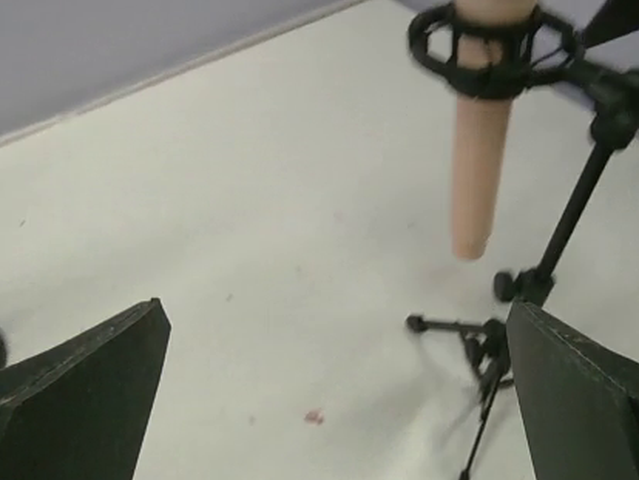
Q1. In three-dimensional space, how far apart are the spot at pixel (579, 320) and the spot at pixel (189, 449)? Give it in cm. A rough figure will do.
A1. 37

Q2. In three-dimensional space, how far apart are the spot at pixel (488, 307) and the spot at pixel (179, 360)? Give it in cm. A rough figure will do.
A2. 29

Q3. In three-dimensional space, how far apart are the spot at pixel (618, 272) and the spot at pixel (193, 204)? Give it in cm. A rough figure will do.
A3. 45

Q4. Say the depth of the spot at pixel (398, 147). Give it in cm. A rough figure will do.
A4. 72

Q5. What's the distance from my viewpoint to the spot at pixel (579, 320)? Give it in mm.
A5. 566

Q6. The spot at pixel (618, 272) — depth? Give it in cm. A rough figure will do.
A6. 60

